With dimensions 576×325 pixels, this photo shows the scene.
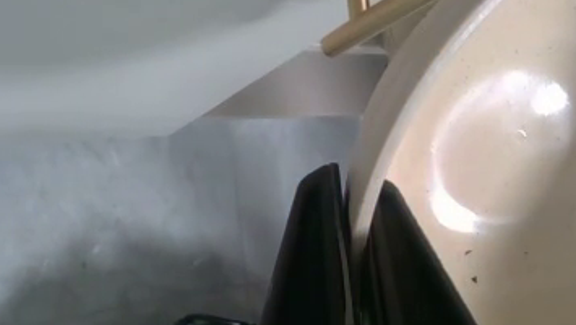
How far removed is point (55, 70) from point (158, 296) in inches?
20.76

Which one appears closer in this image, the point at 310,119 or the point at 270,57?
the point at 270,57

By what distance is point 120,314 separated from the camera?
74.2 centimetres

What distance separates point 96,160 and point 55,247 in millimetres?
130

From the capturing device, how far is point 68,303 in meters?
0.713

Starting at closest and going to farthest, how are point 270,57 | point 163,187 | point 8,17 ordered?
point 8,17 < point 270,57 < point 163,187

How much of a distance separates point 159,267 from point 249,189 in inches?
7.15

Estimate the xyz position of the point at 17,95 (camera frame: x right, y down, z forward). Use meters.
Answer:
(-0.171, -0.042, 0.345)

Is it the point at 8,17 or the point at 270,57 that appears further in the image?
the point at 270,57

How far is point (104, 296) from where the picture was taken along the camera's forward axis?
733 millimetres

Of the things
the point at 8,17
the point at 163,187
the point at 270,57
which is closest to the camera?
the point at 8,17

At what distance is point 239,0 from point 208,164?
59.3 centimetres

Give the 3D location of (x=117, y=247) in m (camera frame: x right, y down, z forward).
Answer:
(-0.240, 0.121, 0.747)

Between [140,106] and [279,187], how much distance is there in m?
0.448

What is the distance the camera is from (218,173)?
2.700ft

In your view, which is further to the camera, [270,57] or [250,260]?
[250,260]

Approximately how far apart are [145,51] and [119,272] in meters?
0.529

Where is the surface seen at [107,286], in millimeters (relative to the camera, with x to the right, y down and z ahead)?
(-252, 174, 736)

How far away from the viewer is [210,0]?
23.3cm

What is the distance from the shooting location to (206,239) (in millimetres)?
805

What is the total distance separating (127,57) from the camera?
0.976ft

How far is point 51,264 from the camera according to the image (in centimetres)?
70.8

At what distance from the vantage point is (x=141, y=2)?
0.223 metres
